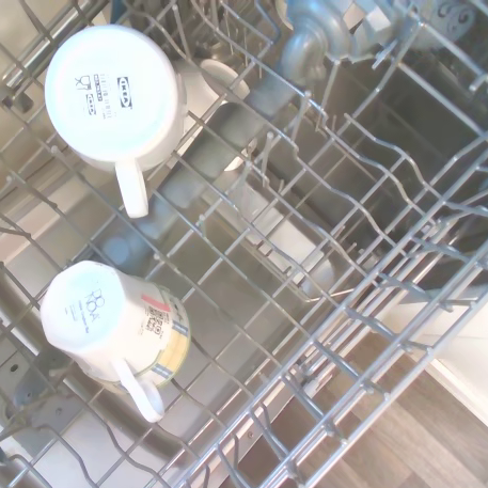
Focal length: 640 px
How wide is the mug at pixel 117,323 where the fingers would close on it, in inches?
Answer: 2.9 inches
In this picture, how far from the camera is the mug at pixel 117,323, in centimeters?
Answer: 39.0 centimeters
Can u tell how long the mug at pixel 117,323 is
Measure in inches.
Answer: 4.1 inches
